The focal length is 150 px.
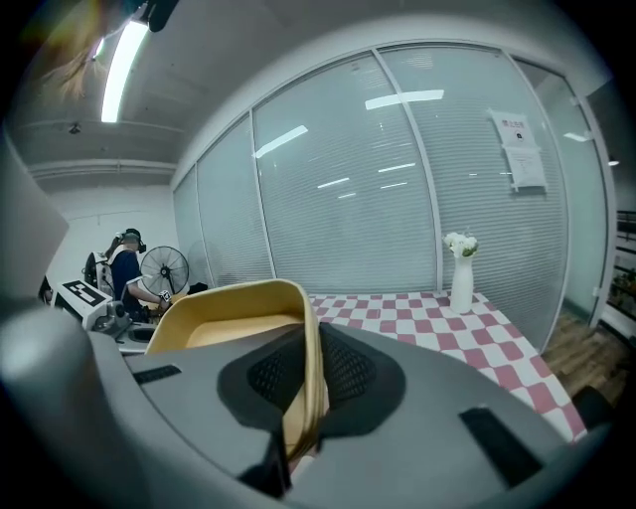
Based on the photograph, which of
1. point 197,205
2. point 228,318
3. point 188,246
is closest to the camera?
point 228,318

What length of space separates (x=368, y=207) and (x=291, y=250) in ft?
1.88

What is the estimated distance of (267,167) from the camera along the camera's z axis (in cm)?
100.1

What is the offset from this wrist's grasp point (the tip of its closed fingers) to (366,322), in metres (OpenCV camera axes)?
(0.205, 0.252, 0.475)

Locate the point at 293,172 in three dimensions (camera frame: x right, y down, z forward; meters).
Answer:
(-0.170, -0.519, 0.922)

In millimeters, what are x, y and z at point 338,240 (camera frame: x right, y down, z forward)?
(113, -62, 879)

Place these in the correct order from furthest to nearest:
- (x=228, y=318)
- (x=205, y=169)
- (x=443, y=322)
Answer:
(x=205, y=169) > (x=443, y=322) > (x=228, y=318)

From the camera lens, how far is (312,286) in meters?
1.01

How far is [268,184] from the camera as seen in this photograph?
1.02m

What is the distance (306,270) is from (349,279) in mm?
298

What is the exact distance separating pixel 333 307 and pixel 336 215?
0.52m

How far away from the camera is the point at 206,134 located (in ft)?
4.14

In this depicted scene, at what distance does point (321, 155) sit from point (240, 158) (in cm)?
78.4

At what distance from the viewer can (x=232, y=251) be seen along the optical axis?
1.33m

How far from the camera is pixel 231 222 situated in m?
1.27

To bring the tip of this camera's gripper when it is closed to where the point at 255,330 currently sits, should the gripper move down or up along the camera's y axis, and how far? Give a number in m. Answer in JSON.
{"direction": "down", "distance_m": 0.029}

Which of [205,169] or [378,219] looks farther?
[205,169]

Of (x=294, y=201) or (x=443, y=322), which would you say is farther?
(x=294, y=201)

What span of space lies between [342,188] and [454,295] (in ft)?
2.51

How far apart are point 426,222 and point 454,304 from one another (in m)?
0.41

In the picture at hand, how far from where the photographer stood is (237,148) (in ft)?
3.63

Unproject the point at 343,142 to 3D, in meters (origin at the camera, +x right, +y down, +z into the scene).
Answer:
(0.140, -0.629, 0.756)

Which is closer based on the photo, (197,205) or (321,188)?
(321,188)

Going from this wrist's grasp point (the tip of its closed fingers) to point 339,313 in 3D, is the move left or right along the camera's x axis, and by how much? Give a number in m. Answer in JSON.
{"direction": "right", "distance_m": 0.105}

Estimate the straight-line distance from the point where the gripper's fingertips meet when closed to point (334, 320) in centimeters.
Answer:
60.7

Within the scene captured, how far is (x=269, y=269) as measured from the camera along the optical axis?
1.16 meters

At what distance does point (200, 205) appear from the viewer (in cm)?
147.8
